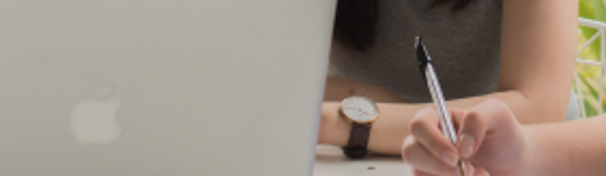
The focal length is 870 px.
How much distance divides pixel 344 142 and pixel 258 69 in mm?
474

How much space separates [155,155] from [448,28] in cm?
96

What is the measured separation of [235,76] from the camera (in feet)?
2.03

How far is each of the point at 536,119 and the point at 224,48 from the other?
29.8 inches

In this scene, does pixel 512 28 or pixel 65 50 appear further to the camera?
pixel 512 28

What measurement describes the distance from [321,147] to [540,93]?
14.2 inches

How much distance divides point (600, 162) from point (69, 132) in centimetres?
56

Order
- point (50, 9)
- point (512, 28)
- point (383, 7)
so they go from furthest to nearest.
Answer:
point (383, 7) > point (512, 28) > point (50, 9)

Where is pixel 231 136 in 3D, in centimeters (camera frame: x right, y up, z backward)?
(-5, -4, -64)

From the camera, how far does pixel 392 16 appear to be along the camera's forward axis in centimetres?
156

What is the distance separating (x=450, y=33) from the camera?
4.96ft

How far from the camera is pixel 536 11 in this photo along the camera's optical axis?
4.30ft

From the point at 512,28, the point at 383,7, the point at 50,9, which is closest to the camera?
the point at 50,9

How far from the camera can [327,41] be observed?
633 mm

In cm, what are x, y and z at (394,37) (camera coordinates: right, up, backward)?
(17, 9, -156)

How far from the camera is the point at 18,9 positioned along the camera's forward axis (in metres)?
0.57

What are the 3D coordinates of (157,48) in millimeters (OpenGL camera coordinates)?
(-98, 27, -600)

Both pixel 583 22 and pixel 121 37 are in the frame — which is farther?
pixel 583 22

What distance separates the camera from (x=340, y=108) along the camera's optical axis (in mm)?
1078

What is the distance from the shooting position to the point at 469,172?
807mm

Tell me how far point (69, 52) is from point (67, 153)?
8 centimetres

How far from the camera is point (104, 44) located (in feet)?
1.93

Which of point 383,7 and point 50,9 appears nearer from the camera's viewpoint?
point 50,9
